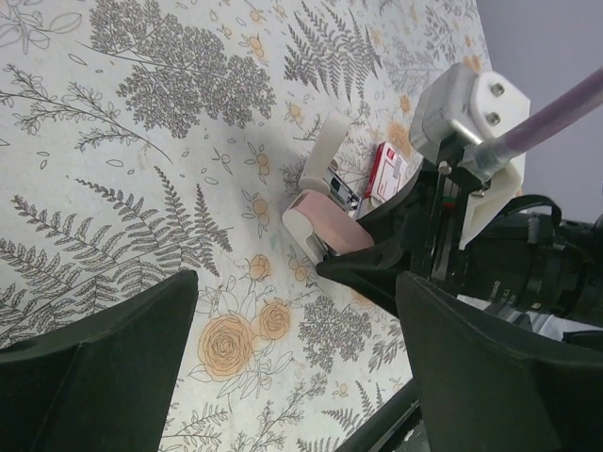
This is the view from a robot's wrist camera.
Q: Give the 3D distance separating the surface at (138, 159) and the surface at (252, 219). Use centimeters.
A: 8.4
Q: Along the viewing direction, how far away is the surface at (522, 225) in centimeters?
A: 20.4
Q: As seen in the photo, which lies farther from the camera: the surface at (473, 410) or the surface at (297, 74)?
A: surface at (297, 74)
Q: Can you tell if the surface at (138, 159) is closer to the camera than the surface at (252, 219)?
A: Yes
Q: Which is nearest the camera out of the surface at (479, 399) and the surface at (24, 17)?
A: surface at (479, 399)
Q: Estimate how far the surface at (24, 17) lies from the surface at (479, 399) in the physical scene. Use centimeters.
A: 25.6
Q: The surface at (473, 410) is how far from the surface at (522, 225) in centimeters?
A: 15.4
